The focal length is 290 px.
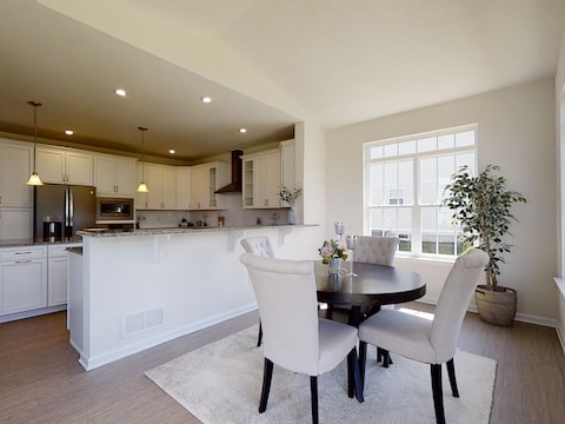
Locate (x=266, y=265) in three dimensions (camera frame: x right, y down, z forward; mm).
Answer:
(-90, 289, 1554)

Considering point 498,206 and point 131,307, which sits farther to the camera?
point 498,206

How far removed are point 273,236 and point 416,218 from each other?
211cm

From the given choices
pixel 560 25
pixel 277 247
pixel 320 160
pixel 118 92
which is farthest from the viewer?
pixel 320 160

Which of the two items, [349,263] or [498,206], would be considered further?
[498,206]

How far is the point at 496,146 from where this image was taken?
3.66 m

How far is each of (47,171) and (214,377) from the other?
4.75m

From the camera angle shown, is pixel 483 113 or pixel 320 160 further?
pixel 320 160

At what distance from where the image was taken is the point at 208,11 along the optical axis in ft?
8.50

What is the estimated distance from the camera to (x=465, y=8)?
2.53 meters

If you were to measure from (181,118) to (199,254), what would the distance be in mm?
2200

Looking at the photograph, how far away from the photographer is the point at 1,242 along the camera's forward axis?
3468 millimetres

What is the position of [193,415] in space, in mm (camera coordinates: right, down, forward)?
(-560, 1269, 1773)

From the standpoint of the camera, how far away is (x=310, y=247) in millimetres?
4697

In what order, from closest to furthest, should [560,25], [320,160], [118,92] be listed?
[560,25], [118,92], [320,160]

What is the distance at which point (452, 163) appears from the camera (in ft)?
13.3

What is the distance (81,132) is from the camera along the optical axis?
4870mm

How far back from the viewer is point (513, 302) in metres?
3.27

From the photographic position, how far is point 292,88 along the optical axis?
3867 millimetres

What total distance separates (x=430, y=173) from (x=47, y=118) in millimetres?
5656

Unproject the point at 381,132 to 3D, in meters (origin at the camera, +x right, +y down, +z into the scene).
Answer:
(1.53, -1.24, 4.57)

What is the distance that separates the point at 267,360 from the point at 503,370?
77.1 inches

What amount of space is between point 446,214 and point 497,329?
1.48 metres
